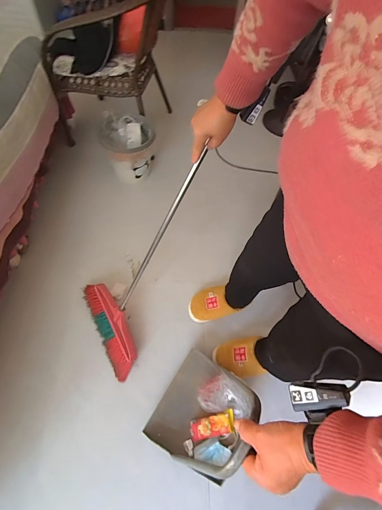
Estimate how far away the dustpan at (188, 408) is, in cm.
83.8
